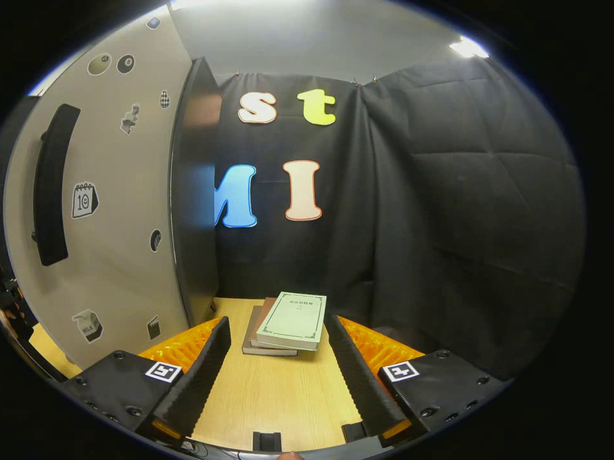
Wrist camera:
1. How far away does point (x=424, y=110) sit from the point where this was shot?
54.8 centimetres
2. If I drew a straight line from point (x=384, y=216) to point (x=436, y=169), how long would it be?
30.1 centimetres
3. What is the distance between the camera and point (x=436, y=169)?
56.0 centimetres
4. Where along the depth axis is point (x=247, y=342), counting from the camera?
44.9 centimetres
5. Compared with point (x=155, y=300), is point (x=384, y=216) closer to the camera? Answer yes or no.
no
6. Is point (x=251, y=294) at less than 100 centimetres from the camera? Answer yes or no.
yes
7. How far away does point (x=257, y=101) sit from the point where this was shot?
75.9 centimetres
